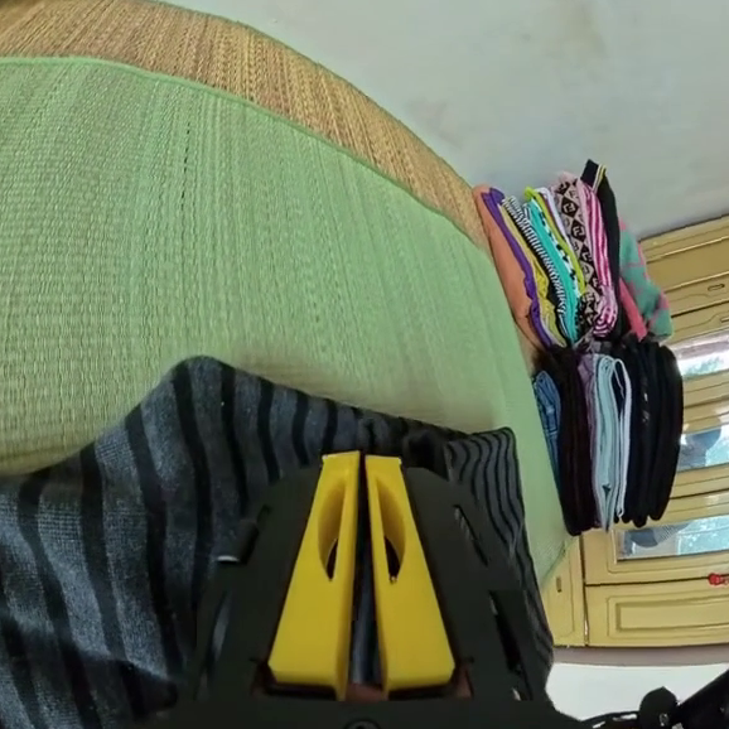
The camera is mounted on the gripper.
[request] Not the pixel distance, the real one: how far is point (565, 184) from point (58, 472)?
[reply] 1055 millimeters
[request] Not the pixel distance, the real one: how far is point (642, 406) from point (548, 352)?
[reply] 255 millimeters
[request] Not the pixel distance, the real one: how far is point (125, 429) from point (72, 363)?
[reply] 69 millimeters
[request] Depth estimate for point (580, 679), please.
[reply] 1202 millimeters
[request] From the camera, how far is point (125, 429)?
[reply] 135 millimeters
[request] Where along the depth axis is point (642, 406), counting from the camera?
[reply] 613 millimeters
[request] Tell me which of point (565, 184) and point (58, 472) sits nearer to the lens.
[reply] point (58, 472)
